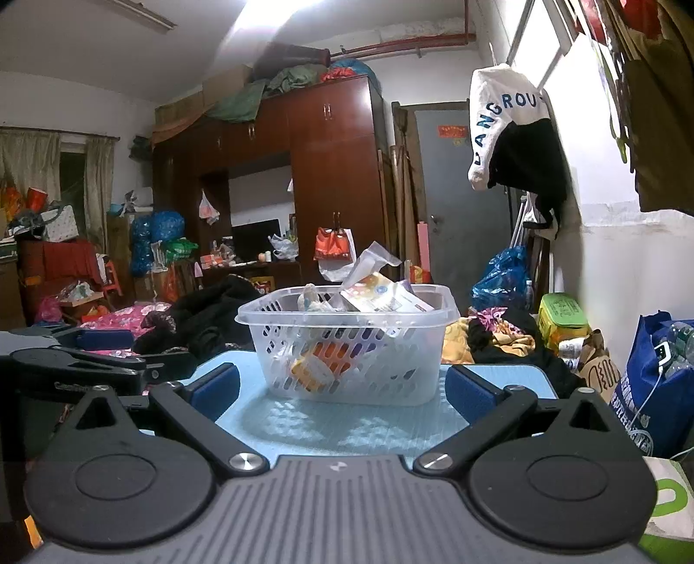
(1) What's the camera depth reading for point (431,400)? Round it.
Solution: Looks like 40 centimetres.
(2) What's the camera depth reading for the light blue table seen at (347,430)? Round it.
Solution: Looks like 35 centimetres.
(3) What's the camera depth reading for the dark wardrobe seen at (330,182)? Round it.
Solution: Looks like 264 centimetres.
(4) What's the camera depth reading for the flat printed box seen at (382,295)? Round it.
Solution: Looks like 43 centimetres.
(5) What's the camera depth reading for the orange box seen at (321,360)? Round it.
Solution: Looks like 40 centimetres.
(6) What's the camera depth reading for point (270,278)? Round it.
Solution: Looks like 301 centimetres.
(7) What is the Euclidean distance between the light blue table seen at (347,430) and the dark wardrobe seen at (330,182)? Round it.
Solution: My estimate is 253 centimetres.
